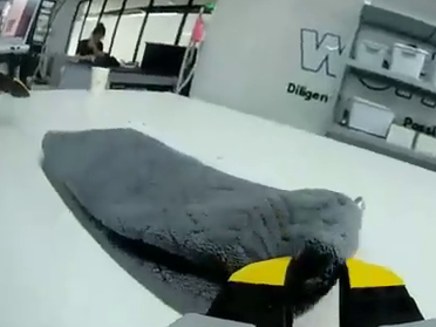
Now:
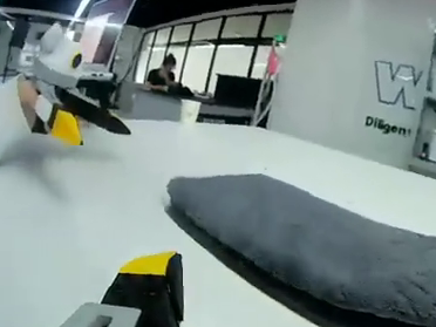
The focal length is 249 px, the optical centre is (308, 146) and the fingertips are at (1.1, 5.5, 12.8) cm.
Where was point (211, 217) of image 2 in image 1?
[65, 166]
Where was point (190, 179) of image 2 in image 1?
[62, 133]
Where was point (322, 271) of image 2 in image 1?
[140, 214]
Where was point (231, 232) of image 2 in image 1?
[76, 179]
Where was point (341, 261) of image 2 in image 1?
[162, 206]
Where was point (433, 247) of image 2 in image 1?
[269, 197]
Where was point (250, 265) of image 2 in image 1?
[84, 211]
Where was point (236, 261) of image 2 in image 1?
[78, 208]
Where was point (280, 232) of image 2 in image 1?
[118, 180]
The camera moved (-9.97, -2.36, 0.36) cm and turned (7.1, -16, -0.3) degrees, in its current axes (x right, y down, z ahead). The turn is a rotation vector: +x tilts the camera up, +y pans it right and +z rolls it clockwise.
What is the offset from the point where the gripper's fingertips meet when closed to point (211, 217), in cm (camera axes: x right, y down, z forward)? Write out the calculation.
Match in image 1: (65, 166)
Lens distortion: too large to triangulate
Depth by eye ≈ 20.6 cm
Right of the camera ≈ -8.7 cm
Down from the camera ≈ 6.4 cm
Offset = (right, down, depth) - fingertips = (-8.7, 6.4, 20.6) - (1.1, 5.5, 12.8) = (-9.8, 0.9, 7.8) cm
Would closing now pinch that exact spot? no
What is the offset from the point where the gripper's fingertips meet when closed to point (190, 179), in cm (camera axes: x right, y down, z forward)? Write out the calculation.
Match in image 1: (62, 133)
Lens distortion: too large to triangulate
Depth by eye ≈ 25.9 cm
Right of the camera ≈ -13.4 cm
Down from the camera ≈ 3.8 cm
Offset = (right, down, depth) - fingertips = (-13.4, 3.8, 25.9) - (1.1, 5.5, 12.8) = (-14.5, -1.7, 13.1) cm
Would closing now pinch that exact spot? no
